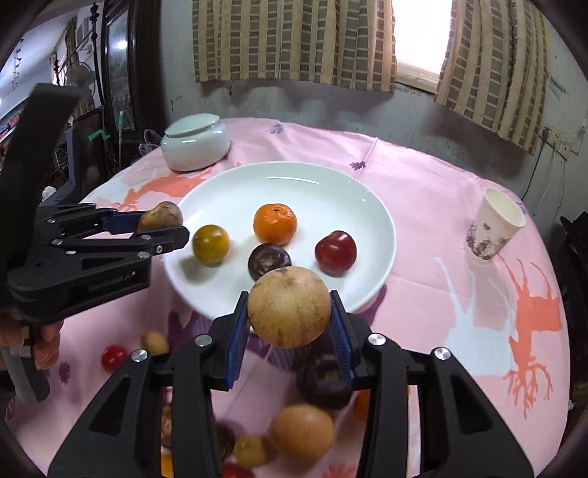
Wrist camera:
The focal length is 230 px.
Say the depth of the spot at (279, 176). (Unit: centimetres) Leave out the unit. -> 32.2
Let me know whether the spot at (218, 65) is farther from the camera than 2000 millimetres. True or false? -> false
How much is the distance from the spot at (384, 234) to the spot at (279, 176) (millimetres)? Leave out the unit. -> 173
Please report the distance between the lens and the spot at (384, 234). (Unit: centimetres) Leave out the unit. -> 22.7
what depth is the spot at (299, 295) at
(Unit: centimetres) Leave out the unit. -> 9.6
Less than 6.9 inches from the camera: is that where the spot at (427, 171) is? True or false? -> false
